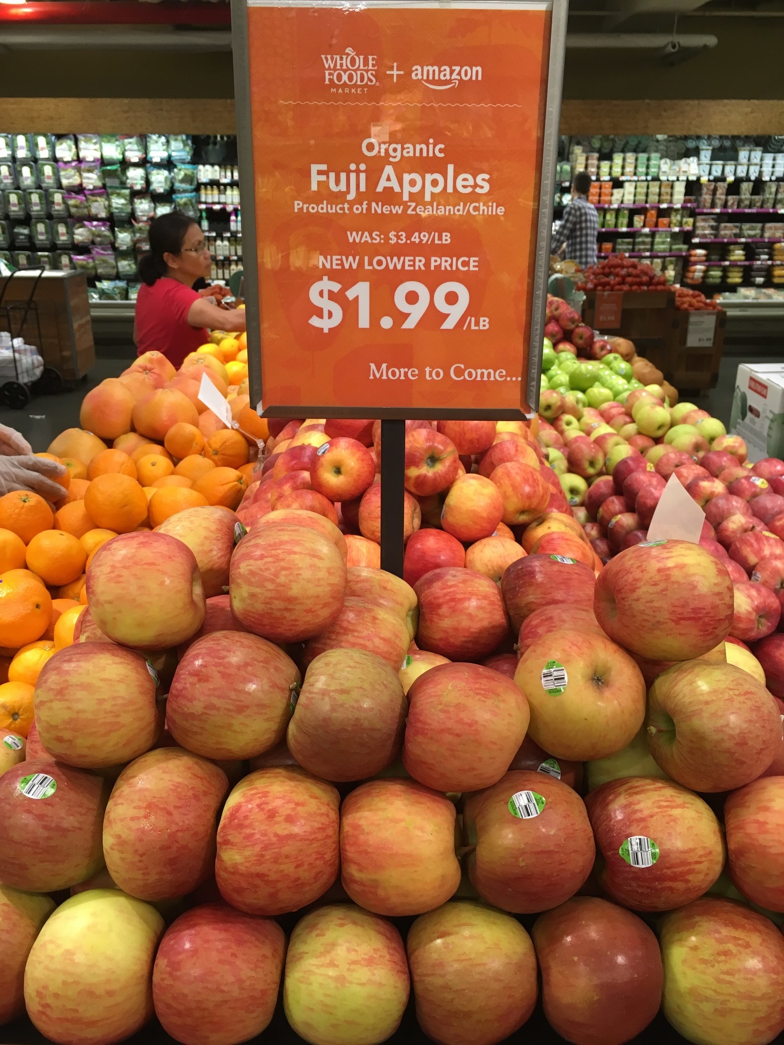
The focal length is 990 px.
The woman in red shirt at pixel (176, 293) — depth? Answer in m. From where the picture was taken, the woman in red shirt at pixel (176, 293) is about 3.881 m away.
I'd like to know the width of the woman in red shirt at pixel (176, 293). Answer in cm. From the image, the width of the woman in red shirt at pixel (176, 293) is estimated at 34.9 cm.
